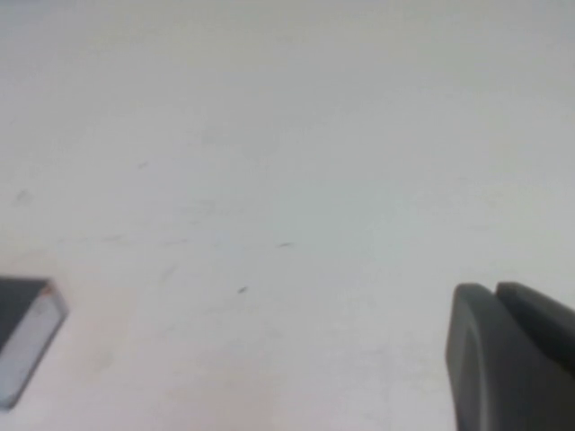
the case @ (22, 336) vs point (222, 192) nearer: case @ (22, 336)
